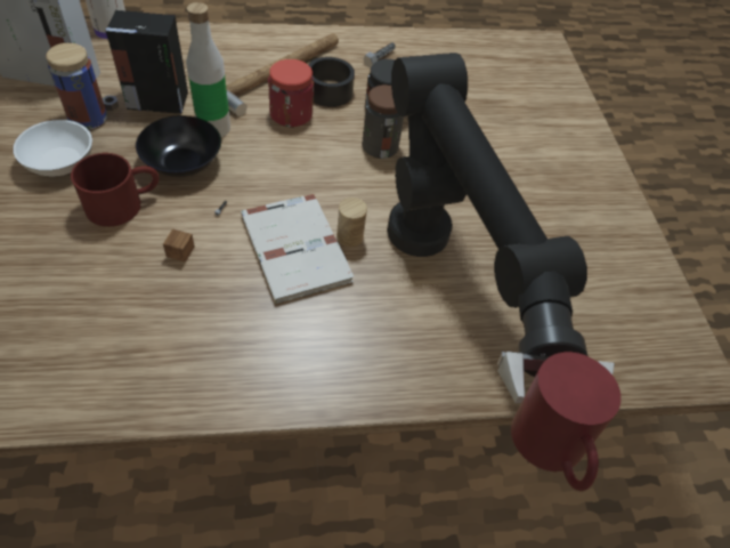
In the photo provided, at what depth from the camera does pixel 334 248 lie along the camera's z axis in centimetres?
96.1

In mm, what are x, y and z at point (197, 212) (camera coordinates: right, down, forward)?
(-270, -98, 998)

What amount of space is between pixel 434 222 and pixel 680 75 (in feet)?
6.935

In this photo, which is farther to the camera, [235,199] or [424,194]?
[235,199]

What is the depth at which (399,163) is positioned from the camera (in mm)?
906

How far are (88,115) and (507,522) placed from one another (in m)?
1.203

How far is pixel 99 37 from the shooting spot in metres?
1.254

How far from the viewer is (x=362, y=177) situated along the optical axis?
1079mm

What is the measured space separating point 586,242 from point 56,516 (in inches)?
47.92

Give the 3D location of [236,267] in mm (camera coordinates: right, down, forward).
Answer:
(-195, -10, 939)

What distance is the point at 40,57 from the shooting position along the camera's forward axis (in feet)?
3.625

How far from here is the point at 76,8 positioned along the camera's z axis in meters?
1.068

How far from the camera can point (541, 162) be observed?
1.143 meters

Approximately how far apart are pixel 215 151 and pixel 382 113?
292 millimetres

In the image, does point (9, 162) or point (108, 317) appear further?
point (9, 162)

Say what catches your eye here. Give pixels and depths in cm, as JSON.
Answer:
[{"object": "jar", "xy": [76, 85], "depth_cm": 101.3}, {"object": "mug", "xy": [566, 416], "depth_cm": 57.8}, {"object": "bowl", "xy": [178, 145], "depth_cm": 108.0}, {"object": "box", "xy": [148, 61], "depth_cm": 104.8}]

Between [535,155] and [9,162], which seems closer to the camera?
[9,162]

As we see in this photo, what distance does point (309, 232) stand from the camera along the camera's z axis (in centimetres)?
97.6
